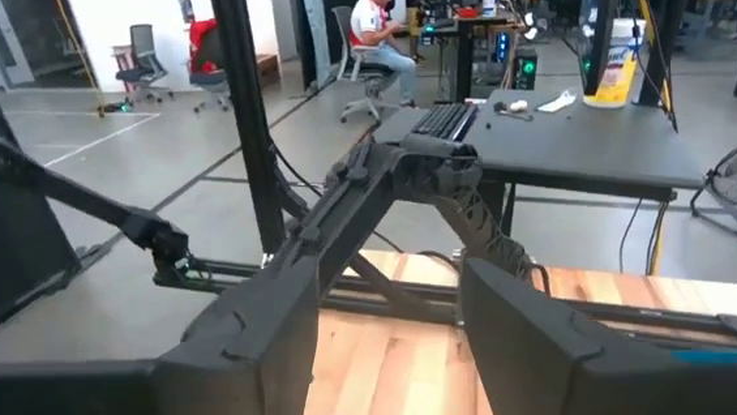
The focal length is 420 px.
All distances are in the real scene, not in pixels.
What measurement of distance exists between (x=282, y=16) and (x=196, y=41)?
4.286 feet

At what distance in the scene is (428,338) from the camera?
67.2 cm

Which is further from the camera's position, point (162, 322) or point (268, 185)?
point (162, 322)

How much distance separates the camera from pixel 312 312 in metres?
0.089

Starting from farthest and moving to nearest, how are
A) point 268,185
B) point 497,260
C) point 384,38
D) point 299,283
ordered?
point 384,38
point 268,185
point 497,260
point 299,283

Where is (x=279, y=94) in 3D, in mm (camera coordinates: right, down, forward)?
(-1125, -1423, 5272)

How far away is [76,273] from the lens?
228.6 centimetres

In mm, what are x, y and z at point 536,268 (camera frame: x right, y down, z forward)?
(306, 111, 781)

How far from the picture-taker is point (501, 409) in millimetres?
86

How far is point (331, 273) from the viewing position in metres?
0.318

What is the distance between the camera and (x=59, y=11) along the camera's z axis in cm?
460.9

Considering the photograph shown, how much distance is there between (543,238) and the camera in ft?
7.939

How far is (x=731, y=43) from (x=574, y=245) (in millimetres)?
5278

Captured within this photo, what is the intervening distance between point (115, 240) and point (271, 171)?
243.8cm

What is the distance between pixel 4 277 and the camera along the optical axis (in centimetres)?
196.4

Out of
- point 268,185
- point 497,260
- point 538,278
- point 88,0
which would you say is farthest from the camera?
point 88,0

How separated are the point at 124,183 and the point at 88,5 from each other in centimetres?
282.2

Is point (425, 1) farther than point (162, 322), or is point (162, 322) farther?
point (425, 1)

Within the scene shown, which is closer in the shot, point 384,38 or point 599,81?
point 599,81

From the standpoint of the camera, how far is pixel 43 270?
2128 mm

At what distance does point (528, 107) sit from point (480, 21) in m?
2.627

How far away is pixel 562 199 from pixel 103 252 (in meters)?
2.911

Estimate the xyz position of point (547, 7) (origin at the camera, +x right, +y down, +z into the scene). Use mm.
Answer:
(2030, -2280, 4828)
